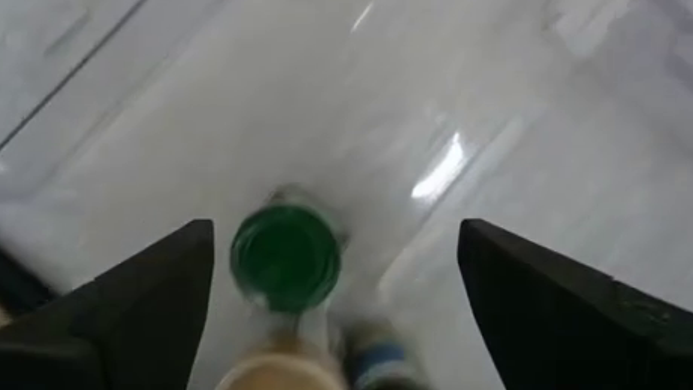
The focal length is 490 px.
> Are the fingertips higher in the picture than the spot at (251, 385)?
Yes.
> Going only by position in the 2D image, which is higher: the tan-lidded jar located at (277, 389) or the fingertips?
The fingertips.
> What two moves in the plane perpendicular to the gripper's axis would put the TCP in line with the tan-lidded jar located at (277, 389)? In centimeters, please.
Left by 1.6 centimeters / down by 9.6 centimeters.
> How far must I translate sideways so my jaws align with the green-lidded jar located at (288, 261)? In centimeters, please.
Left by 1.2 centimeters.
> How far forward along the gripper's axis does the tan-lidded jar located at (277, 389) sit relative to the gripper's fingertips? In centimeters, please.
5.1 centimeters.
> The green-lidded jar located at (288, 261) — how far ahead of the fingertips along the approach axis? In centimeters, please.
7.1 centimeters.
